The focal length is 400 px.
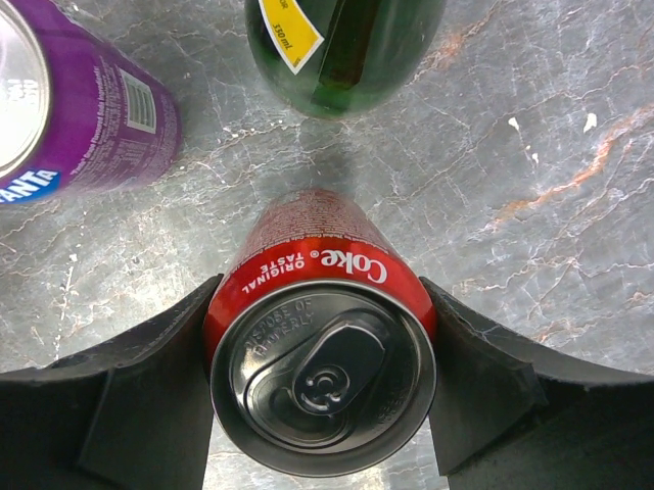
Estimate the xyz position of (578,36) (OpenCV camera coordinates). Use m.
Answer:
(0.141, -0.118, 0.221)

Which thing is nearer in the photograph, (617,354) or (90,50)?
(90,50)

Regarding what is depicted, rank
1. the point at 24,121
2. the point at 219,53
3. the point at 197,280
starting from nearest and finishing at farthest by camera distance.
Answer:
the point at 24,121
the point at 219,53
the point at 197,280

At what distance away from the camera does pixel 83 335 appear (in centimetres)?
22.5

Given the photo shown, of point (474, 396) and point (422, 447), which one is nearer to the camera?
point (474, 396)

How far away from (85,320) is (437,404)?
199mm

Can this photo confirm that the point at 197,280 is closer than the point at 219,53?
No

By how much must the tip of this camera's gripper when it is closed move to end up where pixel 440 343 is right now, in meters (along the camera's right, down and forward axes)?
(0.035, 0.012, -0.033)

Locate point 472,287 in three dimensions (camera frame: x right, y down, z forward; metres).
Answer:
(0.089, 0.025, 0.242)

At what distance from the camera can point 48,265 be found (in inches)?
8.53

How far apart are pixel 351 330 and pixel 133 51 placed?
0.192m

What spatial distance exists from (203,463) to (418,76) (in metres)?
0.205

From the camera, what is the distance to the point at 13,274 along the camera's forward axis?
0.707 feet

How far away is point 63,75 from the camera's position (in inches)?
4.08

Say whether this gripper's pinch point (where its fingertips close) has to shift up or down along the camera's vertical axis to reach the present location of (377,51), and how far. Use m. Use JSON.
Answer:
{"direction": "up", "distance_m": 0.070}

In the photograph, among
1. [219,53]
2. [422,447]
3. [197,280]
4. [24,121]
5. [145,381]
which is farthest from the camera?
[422,447]

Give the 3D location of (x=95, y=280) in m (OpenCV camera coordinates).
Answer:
(-0.129, 0.019, 0.220)

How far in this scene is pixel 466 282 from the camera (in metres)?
0.241

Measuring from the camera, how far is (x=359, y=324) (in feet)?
0.309

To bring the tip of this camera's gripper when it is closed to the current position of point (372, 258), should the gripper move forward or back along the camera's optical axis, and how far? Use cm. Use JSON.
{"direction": "back", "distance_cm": 4.8}

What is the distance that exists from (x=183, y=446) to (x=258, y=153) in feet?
0.505

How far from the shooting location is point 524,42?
0.717 ft

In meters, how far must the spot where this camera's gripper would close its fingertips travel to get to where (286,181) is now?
0.091

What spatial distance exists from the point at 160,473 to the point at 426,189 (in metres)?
0.189

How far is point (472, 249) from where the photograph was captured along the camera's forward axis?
0.238 m

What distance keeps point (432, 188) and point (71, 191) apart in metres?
0.176

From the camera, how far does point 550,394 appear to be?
62 mm
